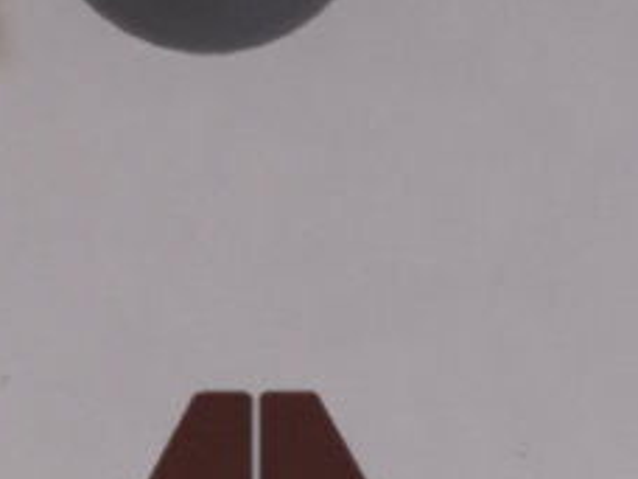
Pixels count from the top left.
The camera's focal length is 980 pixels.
Q: What's the depth of the point at (x=174, y=379) in this frame? No need to be exact.
A: 20 centimeters
Q: Please give distance of the point at (x=118, y=267) from the point at (x=631, y=443). No need to be exact.
A: 12 centimeters
Q: am i right that the point at (x=631, y=443) is further from camera than the point at (x=118, y=267)
Yes or no?
A: yes
Q: please estimate depth for the point at (x=26, y=26)
No need to be exact.
A: 15 centimeters
Q: How far is the point at (x=174, y=379) located from the point at (x=26, y=26)? No need to be exact.
A: 8 centimeters
Q: How far does the point at (x=239, y=152) lie from the point of view of this shot? No need to be exact.
A: 17 centimeters
Q: Estimate depth: the point at (x=353, y=278). No need to be exact.
A: 18 centimeters
